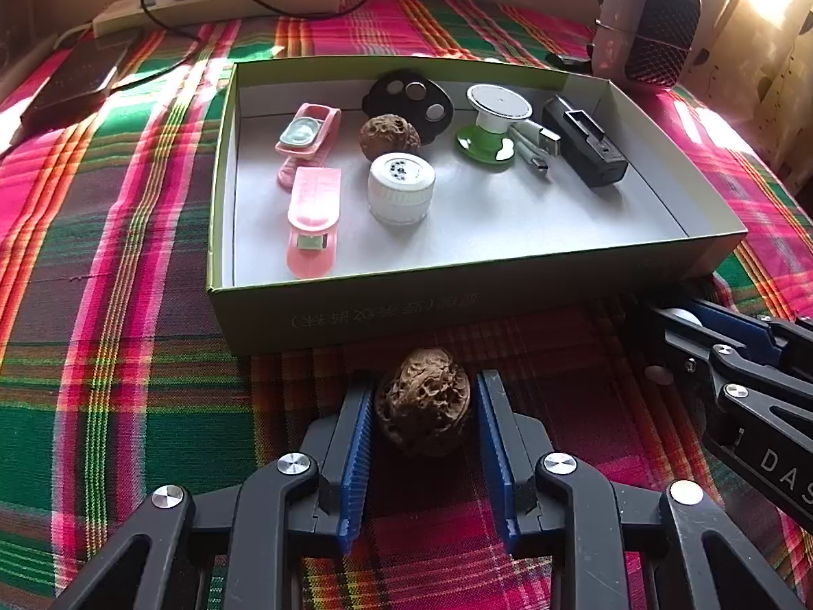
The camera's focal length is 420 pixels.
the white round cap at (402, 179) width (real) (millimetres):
26
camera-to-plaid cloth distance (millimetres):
122
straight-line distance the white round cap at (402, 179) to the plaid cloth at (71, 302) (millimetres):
144
